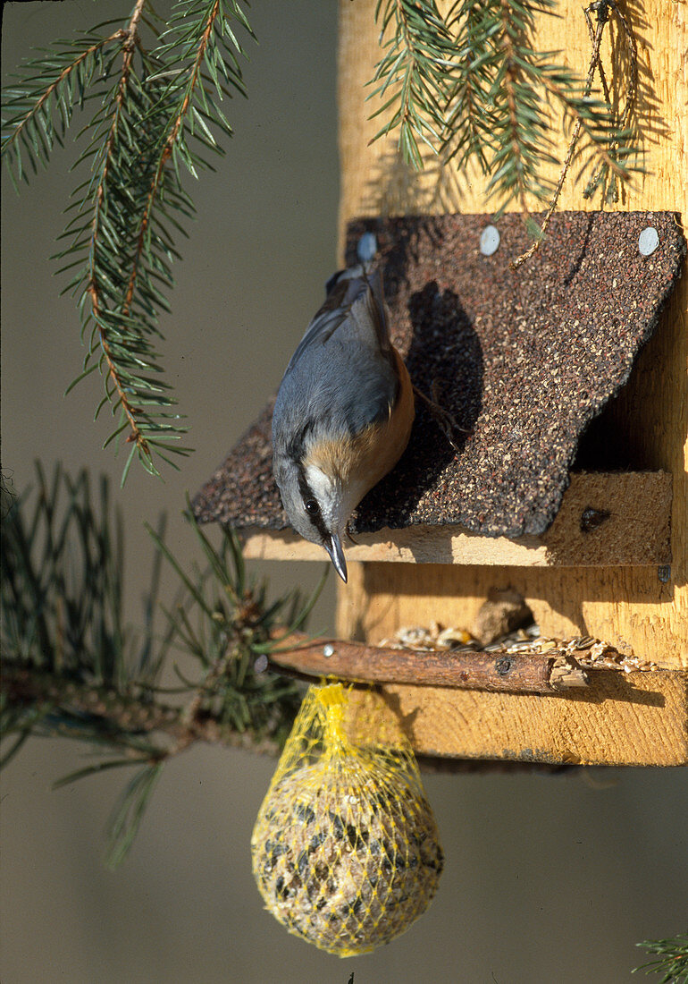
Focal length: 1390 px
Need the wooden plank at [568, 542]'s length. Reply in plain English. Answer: The longest visible dimension of the wooden plank at [568, 542] is 15.0 cm.
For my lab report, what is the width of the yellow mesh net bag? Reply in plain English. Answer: The width across the yellow mesh net bag works out to 6.7 cm.
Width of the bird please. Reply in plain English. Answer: The true width of the bird is 5.2 cm.
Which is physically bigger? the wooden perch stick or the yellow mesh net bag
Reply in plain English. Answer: Comparing the wooden perch stick with the yellow mesh net bag by longest dimension, the larger is the wooden perch stick.
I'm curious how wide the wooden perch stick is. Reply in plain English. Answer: The real width of the wooden perch stick is roughly 1.1 cm.
